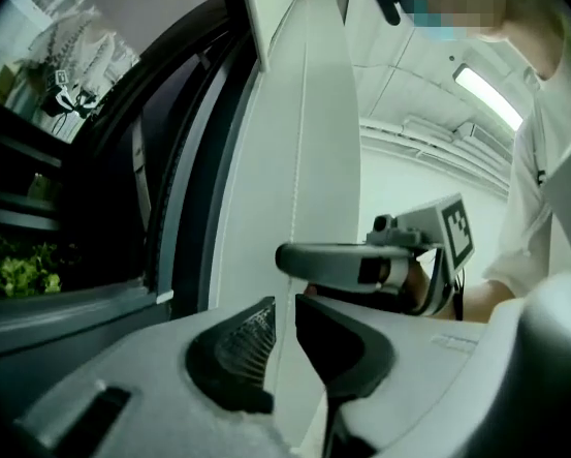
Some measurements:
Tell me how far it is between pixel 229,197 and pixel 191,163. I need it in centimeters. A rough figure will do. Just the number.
8
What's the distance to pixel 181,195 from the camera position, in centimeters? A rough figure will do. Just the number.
19
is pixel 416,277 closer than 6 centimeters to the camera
no
